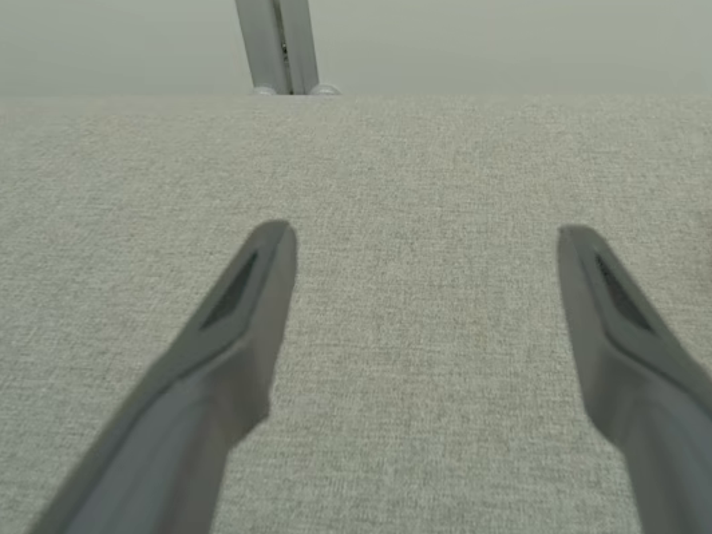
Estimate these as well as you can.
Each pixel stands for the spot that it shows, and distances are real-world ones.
Q: What is the distance between the spot at pixel (589, 289) and the spot at pixel (518, 423), measured point to point?
A: Around 13.2 centimetres, point to point.
Q: How far off is the spot at pixel (3, 64) from whoever took this picture?
A: 76.1 centimetres or so.
Q: What's the camera depth reading for the spot at pixel (589, 289)?
A: It's about 9.0 centimetres away.
Q: What's the length of the vector from the spot at pixel (695, 446) to the spot at pixel (3, 64)?
A: Straight line: 85.7 centimetres.
Q: The spot at pixel (695, 446) vs the spot at pixel (90, 410): is the first one farther from the camera?
A: Nope
